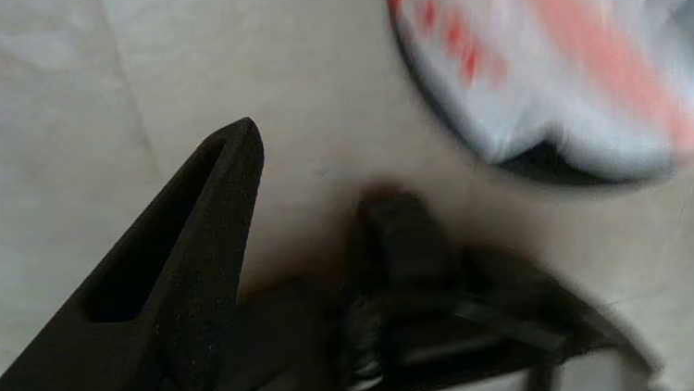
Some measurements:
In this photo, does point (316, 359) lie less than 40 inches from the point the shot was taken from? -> Yep.
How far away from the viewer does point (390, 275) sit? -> Approximately 20.5 inches.
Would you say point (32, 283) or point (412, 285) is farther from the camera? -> Point (32, 283).
